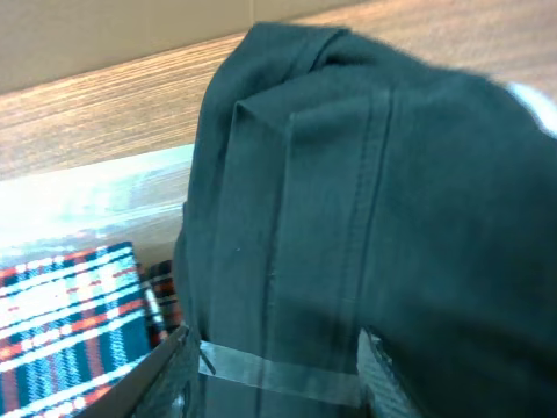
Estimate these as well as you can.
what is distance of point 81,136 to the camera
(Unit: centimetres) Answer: 31.2
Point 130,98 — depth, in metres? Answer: 0.320
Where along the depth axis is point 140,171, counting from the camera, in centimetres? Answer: 30.2
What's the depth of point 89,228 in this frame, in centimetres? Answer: 28.8
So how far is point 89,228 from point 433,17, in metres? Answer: 0.343
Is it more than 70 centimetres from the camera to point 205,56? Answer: no
